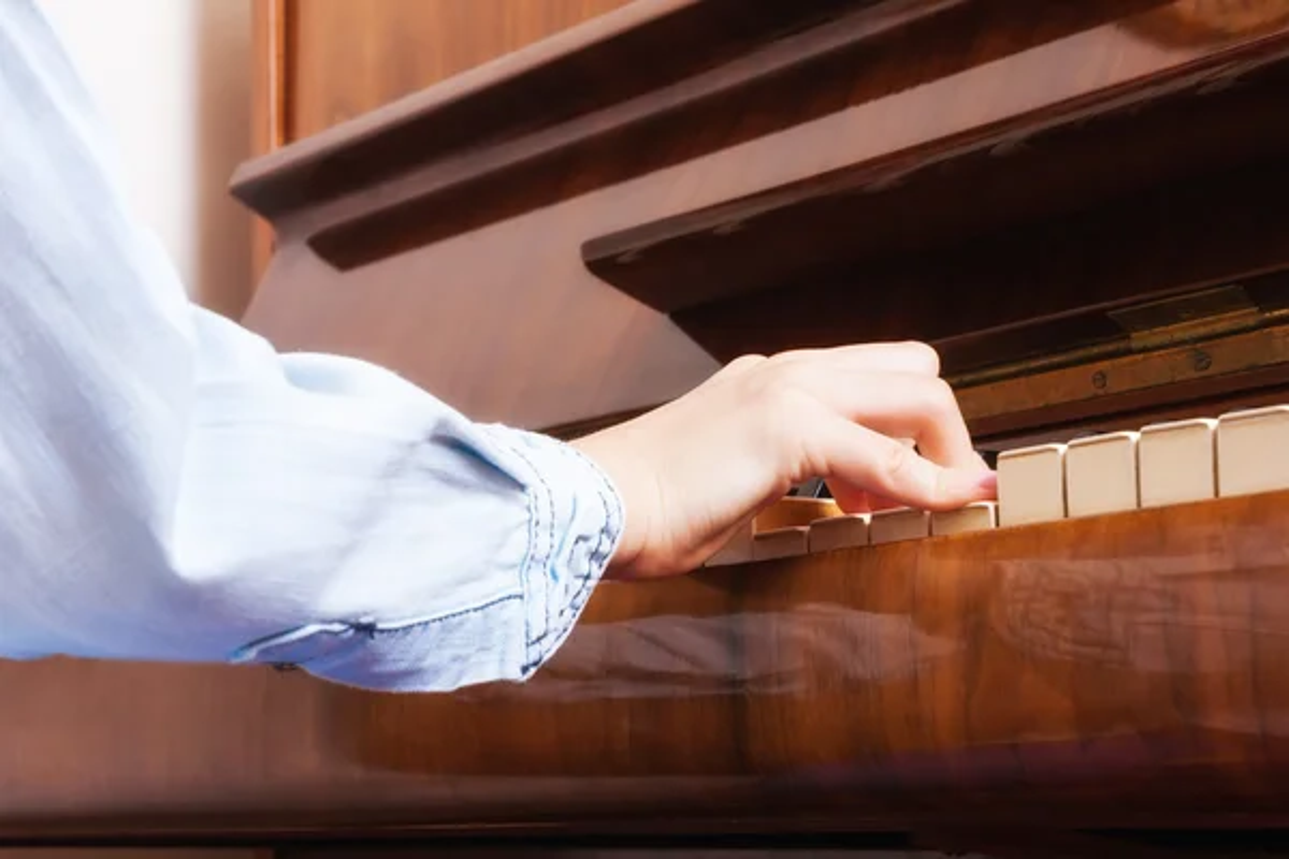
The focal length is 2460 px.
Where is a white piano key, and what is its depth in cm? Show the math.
Pixel: (1178, 462)
Endpoints: (1152, 505), (1204, 417)
Size in the image = sqrt((1204 - 1152)^2 + (505 - 417)^2) = 102 px
True size: about 3.1 cm
Distance from the camera = focal length * true size / size in the image = 2460 * 3.1 / 102 = 74.8 cm
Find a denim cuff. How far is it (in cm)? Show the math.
Pixel: (561, 537)
Endpoints: (531, 675), (561, 443)
Size in the image = sqrt((561 - 531)^2 + (675 - 443)^2) = 234 px
True size: about 7.8 cm
Distance from the camera = focal length * true size / size in the image = 2460 * 7.8 / 234 = 82.0 cm
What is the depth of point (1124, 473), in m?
0.766
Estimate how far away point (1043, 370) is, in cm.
103.6
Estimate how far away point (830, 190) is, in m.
1.086
